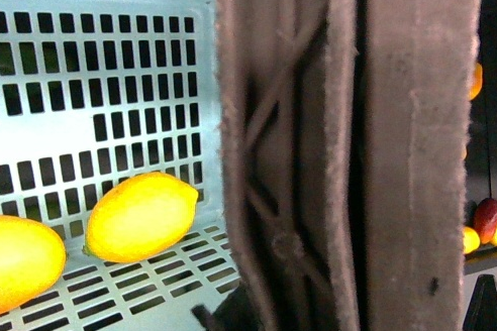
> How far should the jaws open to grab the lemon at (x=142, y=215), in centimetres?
Approx. 7.6 centimetres.
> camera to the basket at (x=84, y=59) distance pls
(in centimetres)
Approx. 29.2 centimetres.
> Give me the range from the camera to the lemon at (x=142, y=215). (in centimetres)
Approx. 29.0 centimetres.
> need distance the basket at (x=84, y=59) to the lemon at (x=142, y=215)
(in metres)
Approx. 0.122 metres.
